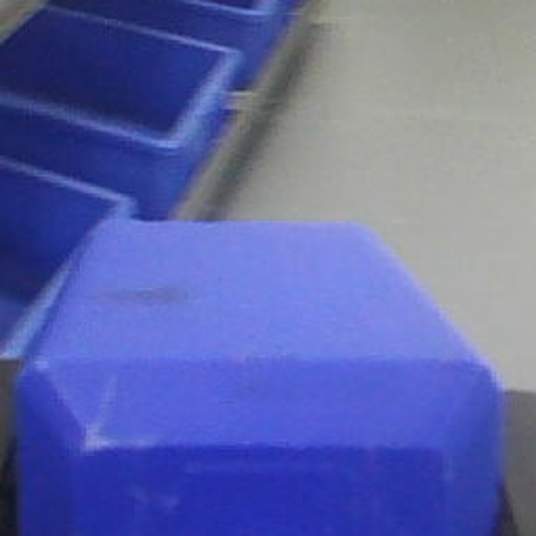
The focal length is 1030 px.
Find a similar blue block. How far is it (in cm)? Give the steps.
Location: (259, 427)
Opposite edges: (22, 499), (497, 499)
Apparent size = 497 − 22 = 475 px
Actual size ≈ 4.2 cm
Depth = focal length × actual size / apparent size = 1030 × 4.2 / 475 = 9.1 cm
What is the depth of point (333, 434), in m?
0.086
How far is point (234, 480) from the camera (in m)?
0.085
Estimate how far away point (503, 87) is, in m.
2.434
